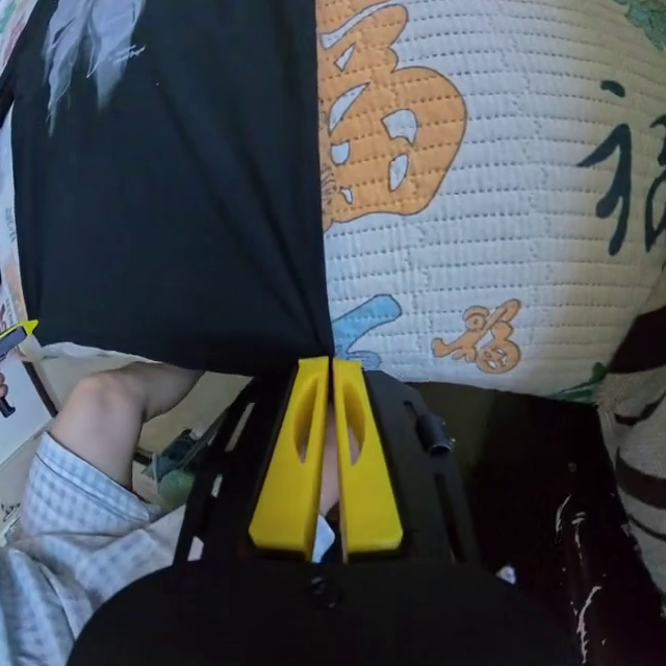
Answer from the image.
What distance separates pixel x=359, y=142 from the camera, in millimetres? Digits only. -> 138
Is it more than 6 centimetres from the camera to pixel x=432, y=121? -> Yep
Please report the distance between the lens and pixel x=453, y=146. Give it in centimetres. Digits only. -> 12.5
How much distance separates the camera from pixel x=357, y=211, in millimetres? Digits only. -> 154
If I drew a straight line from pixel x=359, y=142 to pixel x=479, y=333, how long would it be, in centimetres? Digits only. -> 12.5
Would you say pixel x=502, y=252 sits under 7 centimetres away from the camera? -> Nope
